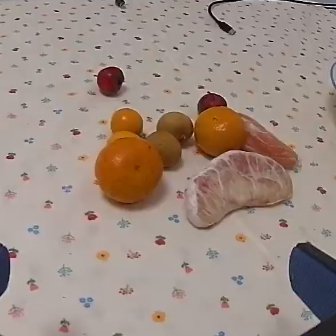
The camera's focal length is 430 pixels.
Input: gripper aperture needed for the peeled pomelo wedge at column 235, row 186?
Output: Roughly 0.041 m
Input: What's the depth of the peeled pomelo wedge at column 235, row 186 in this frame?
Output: Roughly 0.287 m
